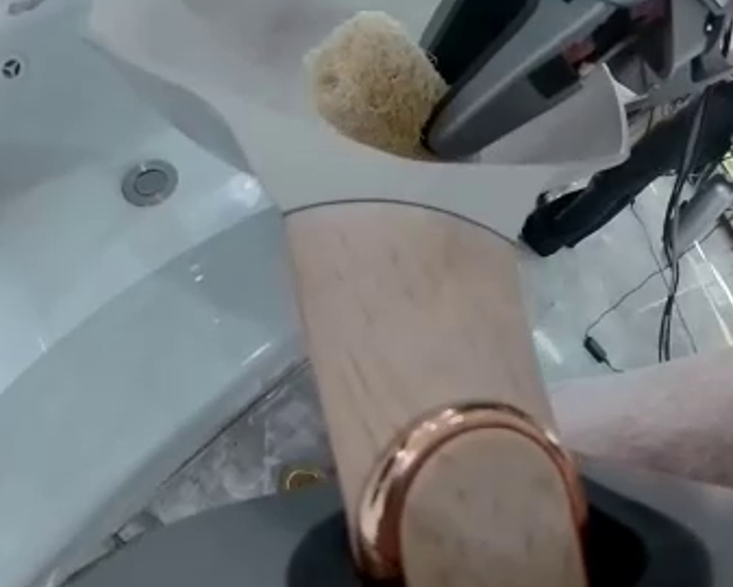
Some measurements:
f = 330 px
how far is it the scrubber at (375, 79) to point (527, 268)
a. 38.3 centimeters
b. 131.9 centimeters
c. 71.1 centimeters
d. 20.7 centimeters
b
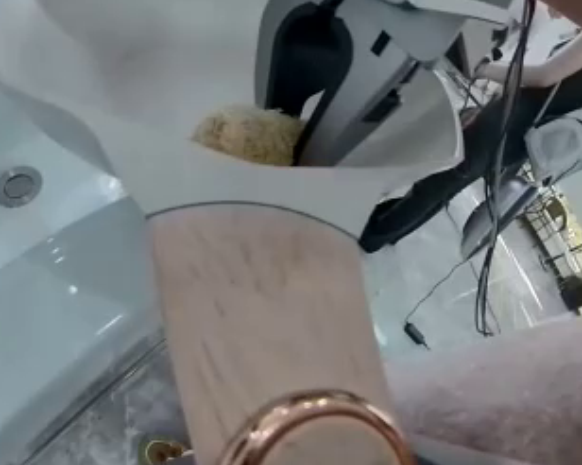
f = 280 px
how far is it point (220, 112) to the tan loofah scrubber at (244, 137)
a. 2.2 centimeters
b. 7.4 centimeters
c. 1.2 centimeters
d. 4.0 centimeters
a
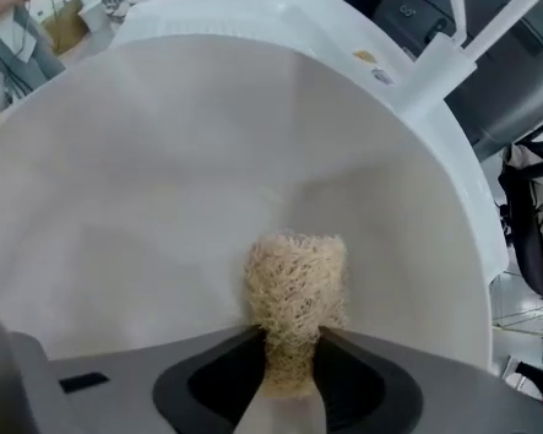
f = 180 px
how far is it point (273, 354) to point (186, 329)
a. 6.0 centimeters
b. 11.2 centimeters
a
